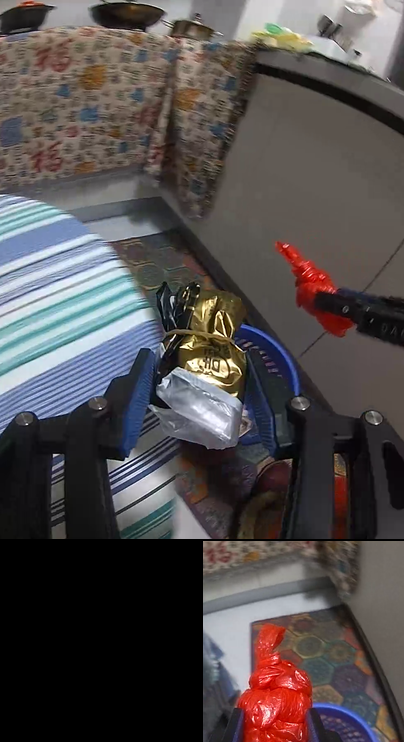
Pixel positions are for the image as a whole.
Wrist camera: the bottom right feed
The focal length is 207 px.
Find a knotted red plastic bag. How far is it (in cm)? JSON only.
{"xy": [274, 718], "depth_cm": 11.3}
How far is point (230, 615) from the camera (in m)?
1.058
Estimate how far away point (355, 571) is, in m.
0.597
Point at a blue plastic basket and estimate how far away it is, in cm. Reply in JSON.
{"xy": [353, 724], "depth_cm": 39.1}
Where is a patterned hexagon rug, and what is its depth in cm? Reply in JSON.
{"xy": [329, 654], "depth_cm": 79.3}
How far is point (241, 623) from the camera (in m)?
1.000
